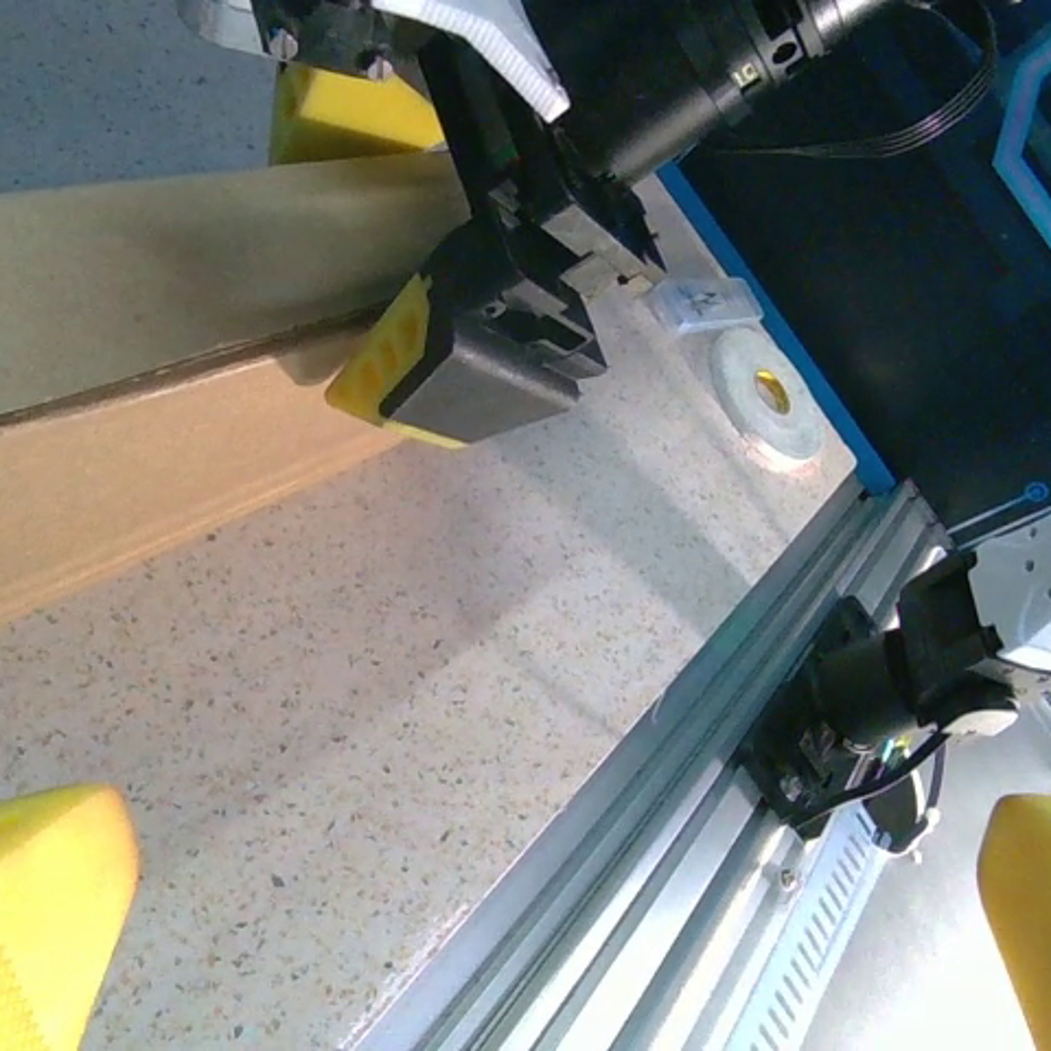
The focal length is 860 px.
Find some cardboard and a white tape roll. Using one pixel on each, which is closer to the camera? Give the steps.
Cardboard: pixel (86, 371), depth: about 17.6 cm
White tape roll: pixel (763, 393), depth: about 68.7 cm
Compare the depths: 17.6 < 68.7
Answer: cardboard
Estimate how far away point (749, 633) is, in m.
0.55
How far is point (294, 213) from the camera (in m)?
0.23
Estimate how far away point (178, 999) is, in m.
0.28
